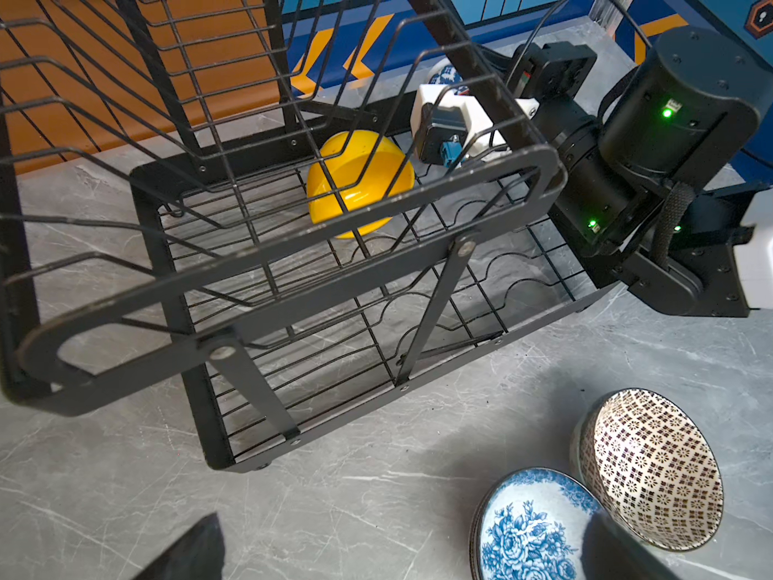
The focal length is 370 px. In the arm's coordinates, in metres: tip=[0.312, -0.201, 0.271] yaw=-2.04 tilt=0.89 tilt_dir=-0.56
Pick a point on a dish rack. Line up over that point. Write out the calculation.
Dish rack: at (200, 283)
Going straight down, the gripper lands at: (370, 513)
Offset right in the picture: about -0.056 m
Offset up in the picture: about 0.060 m
Picture right, in the arm's axes = (cos(yaw), sin(yaw)) = (cos(-2.04), sin(-2.04)) = (-0.452, -0.892)
Picture up, in the arm's axes = (-sin(yaw), cos(yaw)) = (0.892, -0.452)
Move = offset right * picture right + offset up * picture up = -0.056 * (-0.452, -0.892) + 0.060 * (0.892, -0.452) = (0.079, 0.023) m
Goal = tip + move = (0.312, -0.201) + (0.079, 0.023) = (0.391, -0.178) m
Distance to move = sqrt(0.079^2 + 0.023^2) = 0.082 m
Lined up before moving (within 0.02 m)? 0.082 >= 0.02, so no
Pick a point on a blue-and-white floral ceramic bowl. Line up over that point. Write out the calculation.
Blue-and-white floral ceramic bowl: at (535, 514)
Going straight down, the gripper lands at: (370, 513)
Offset right in the picture: about 0.138 m
Offset up in the picture: about -0.002 m
Picture right, in the arm's axes = (cos(yaw), sin(yaw)) = (cos(-2.04), sin(-2.04)) = (-0.452, -0.892)
Picture up, in the arm's axes = (-sin(yaw), cos(yaw)) = (0.892, -0.452)
Move = offset right * picture right + offset up * picture up = 0.138 * (-0.452, -0.892) + (-0.002) * (0.892, -0.452) = (-0.064, -0.122) m
Goal = tip + move = (0.312, -0.201) + (-0.064, -0.122) = (0.248, -0.323) m
Distance to move = sqrt((-0.064)^2 + (-0.122)^2) = 0.138 m
Lined up before moving (within 0.02 m)? 0.138 >= 0.02, so no
